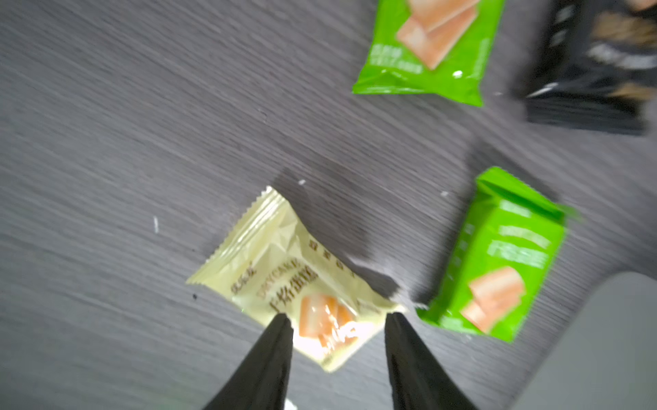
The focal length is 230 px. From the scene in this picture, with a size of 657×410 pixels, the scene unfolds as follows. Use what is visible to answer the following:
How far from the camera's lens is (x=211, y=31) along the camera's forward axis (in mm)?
89

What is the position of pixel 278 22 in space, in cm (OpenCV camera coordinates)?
(-2.1, -6.5, 9.0)

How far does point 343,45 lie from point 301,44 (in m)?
0.017

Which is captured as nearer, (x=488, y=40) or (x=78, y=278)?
(x=488, y=40)

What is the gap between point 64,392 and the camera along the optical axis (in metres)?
0.122

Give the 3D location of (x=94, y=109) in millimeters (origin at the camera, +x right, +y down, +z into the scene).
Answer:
(-96, -34, 93)

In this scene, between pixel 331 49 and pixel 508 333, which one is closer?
pixel 331 49

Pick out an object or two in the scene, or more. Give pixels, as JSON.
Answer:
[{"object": "cream packet", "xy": [284, 270]}]

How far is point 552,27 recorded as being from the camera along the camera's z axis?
9.8 centimetres

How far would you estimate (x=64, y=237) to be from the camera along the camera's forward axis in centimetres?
10.4

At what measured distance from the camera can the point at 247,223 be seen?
0.100m

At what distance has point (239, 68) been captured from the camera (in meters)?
0.093

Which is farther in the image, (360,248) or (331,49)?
(360,248)

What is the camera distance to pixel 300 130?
0.100m

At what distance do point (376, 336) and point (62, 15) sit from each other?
7.48 inches

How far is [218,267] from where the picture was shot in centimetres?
9.3

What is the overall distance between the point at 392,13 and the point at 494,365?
183 mm

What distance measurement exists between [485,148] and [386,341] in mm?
94
